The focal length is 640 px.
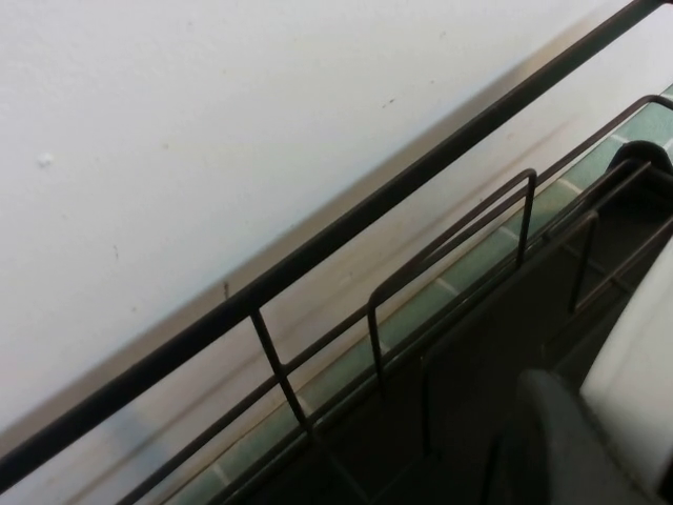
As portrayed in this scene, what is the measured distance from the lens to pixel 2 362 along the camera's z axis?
157 mm

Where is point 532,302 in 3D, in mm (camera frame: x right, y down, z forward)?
(76, 17, 252)

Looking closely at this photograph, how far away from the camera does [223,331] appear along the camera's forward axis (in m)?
0.174

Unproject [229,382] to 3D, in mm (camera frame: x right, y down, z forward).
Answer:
(-38, 43, 224)

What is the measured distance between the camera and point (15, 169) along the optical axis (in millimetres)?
131

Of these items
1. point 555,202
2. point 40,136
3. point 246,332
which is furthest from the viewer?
point 555,202

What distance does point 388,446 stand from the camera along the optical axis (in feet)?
0.750

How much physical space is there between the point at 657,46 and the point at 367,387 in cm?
19.5

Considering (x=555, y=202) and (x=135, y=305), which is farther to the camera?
(x=555, y=202)

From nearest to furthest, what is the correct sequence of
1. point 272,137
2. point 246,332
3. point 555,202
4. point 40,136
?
1. point 40,136
2. point 272,137
3. point 246,332
4. point 555,202

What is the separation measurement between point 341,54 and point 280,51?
0.020m

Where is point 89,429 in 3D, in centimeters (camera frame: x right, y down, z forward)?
(-6.3, 4.3, 16.3)

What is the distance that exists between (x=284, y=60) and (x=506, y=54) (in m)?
0.090

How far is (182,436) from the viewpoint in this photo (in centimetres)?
22.3

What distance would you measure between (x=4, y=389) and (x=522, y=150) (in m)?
0.200

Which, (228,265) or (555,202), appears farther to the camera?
(555,202)

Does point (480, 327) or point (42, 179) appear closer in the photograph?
point (42, 179)

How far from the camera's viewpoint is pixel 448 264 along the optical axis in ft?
0.898

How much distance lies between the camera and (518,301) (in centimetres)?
25.3

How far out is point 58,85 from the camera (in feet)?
0.414

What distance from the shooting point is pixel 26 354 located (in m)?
0.159

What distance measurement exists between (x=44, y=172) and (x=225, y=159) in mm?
44

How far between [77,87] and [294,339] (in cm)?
12.6
